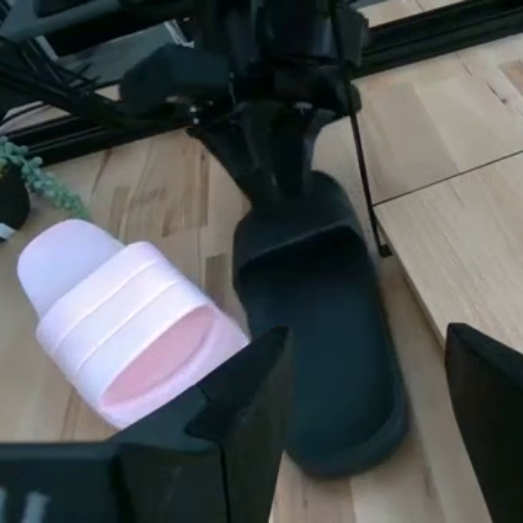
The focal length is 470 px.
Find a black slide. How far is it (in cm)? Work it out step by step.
Pixel: (307, 284)
Endpoints: (281, 203), (365, 468)
Size in the image = √((365 − 281)² + (468 − 203)²) = 278 px
True size ≈ 17.0 cm
Depth = focal length × true size ÷ size in the image = 470 × 17.0 ÷ 278 = 28.7 cm
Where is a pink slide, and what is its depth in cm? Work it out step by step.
Pixel: (135, 333)
Endpoints: (54, 359), (171, 267)
Size in the image = √((171 − 54)² + (359 − 267)²) = 149 px
True size ≈ 9.3 cm
Depth = focal length × true size ÷ size in the image = 470 × 9.3 ÷ 149 = 29.3 cm
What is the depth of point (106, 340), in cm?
28.7
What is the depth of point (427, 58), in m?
0.52
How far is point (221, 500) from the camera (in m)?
0.06
